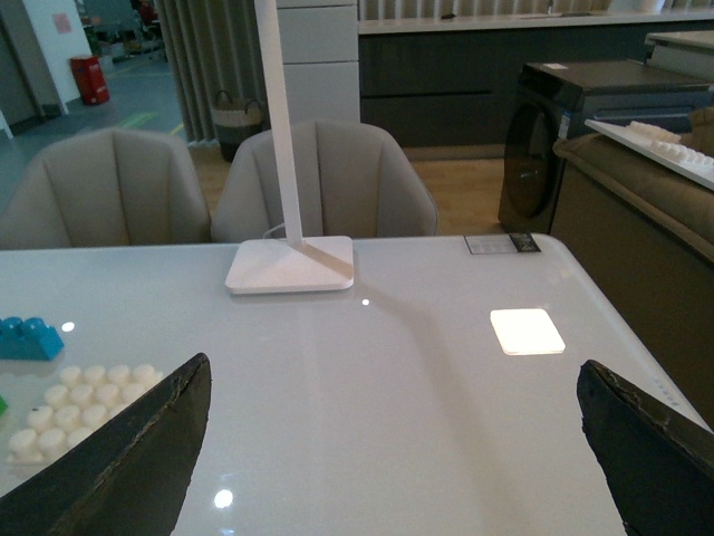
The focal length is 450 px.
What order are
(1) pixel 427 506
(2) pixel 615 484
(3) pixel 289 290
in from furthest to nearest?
(3) pixel 289 290 > (1) pixel 427 506 > (2) pixel 615 484

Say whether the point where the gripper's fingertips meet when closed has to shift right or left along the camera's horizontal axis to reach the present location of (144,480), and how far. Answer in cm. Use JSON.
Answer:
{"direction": "left", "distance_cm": 4.3}

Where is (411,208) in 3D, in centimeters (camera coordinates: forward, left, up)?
(101.0, -12.2, 14.7)

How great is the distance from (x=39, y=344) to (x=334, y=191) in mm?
674

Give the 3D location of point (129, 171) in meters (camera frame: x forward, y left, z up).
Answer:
(1.038, 0.534, 0.239)

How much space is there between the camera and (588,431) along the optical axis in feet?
0.315

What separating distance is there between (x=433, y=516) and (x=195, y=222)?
80.1cm

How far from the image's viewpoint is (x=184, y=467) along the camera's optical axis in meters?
0.087

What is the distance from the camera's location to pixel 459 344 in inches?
25.28

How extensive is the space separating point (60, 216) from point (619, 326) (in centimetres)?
117.1

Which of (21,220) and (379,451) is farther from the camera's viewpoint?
(21,220)

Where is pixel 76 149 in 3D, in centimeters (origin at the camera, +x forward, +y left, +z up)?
(101.7, 64.9, 28.7)

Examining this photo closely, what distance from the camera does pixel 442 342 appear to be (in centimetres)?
64.8

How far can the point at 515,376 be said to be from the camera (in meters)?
0.587

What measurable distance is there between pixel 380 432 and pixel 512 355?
0.742 feet

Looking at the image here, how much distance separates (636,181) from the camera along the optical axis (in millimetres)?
1358

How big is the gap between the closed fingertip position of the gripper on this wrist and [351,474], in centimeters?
42.3

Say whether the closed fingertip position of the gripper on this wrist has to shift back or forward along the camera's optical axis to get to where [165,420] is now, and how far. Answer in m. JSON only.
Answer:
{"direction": "back", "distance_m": 0.022}

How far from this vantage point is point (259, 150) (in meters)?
0.996

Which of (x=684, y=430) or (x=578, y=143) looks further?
(x=578, y=143)

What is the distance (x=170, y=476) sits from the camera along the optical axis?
82 millimetres

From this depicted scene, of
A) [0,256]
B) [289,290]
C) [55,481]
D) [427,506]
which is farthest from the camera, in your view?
[0,256]

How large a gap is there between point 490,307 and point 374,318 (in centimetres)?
18.9

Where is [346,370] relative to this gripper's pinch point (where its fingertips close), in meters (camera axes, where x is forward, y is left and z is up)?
(0.504, 0.023, -0.109)

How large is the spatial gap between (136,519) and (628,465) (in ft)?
0.291

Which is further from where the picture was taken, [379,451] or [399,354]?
[399,354]

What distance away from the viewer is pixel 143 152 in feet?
3.366
